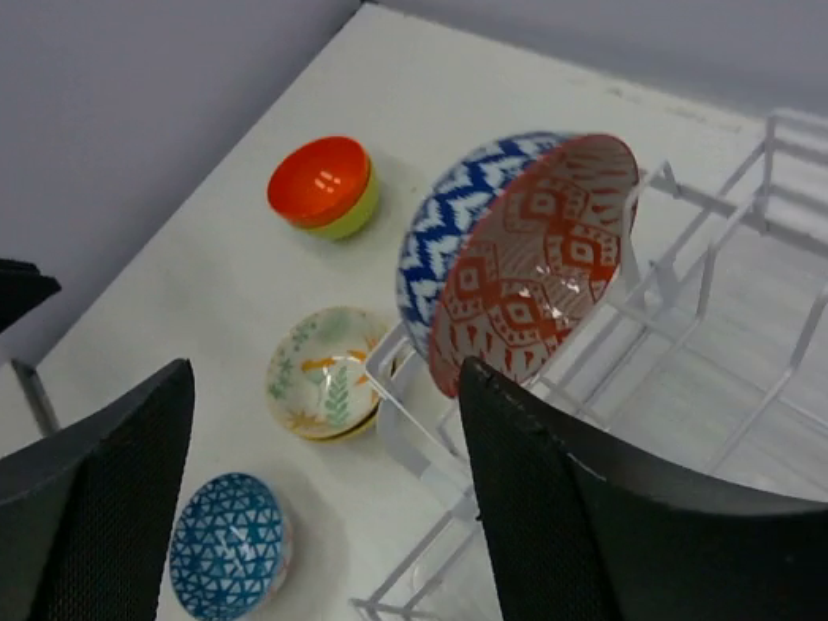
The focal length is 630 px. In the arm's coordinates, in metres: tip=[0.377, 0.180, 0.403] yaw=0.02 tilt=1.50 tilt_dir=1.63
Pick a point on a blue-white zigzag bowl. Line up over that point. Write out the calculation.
Blue-white zigzag bowl: at (470, 186)
Spot straight below the gripper: (575, 587)
Offset right in the picture ≈ 0.033 m, after correcting for the viewing angle (in raw pixels, the point is left of the landing spot)
Offset up in the picture ≈ 0.078 m
Picture right, in the arm's axes = (cos(yaw), sin(yaw)) = (cos(0.02), sin(0.02)) = (1.000, 0.020)
Picture up, in the arm's axes = (-sin(yaw), cos(yaw)) = (-0.020, 1.000)
Move = offset right × picture right + offset up × picture up = 0.033 × (1.000, 0.020) + 0.078 × (-0.020, 1.000) = (0.031, 0.079) m
Target = tip + move = (0.377, 0.180) + (0.031, 0.079) = (0.408, 0.259) m
Length of the move = √(0.031² + 0.079²) = 0.085 m
Lined up before the move (within 0.02 m)? 0.085 ≥ 0.02, so no
